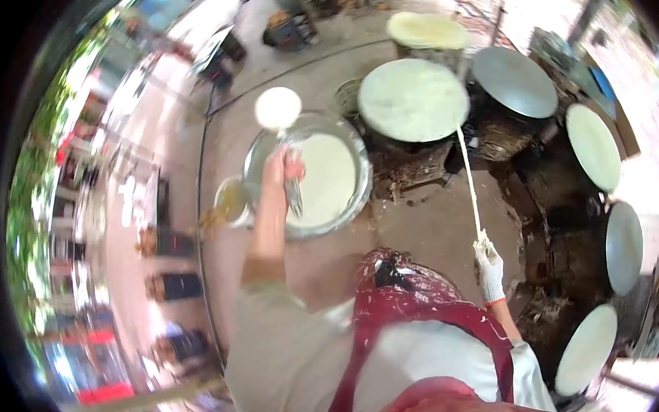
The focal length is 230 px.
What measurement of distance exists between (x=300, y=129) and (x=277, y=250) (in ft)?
2.199

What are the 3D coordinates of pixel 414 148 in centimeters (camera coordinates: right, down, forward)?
(27.8, -19.4, 71.2)

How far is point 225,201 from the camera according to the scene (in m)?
1.094

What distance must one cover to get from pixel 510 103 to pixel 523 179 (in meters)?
0.582

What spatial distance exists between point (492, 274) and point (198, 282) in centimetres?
201.7

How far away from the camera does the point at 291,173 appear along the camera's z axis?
38.9 cm

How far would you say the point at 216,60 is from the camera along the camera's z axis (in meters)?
2.302

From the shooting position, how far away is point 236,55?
2.021m

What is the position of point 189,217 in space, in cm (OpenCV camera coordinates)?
(-135.9, 9.0, 192.6)

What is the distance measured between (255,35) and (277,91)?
7.433 ft

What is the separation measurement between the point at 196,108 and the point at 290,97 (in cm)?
238.6

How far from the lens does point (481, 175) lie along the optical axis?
129.8 cm

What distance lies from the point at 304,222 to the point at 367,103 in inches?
19.71

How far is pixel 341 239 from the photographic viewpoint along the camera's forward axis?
1451 mm

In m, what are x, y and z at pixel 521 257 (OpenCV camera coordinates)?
(1.242, 0.322, 1.081)

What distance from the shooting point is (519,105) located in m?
0.596

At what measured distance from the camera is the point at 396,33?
803 mm

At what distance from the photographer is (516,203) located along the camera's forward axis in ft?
3.710
